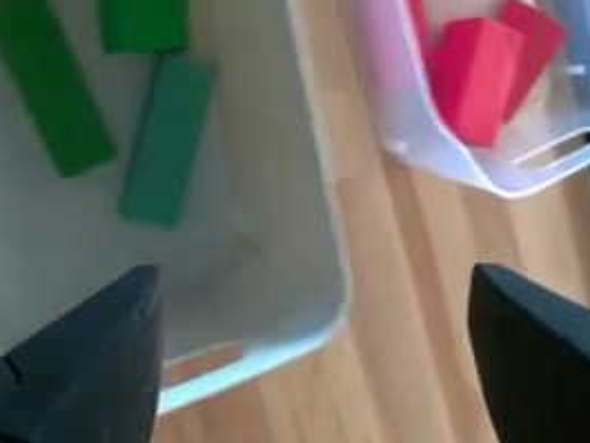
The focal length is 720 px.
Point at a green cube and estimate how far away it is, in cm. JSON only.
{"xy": [16, 16], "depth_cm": 28.8}
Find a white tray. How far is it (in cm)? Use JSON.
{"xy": [32, 243], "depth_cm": 30.8}
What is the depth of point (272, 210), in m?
0.319
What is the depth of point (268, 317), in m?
0.324
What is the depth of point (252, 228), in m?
0.343
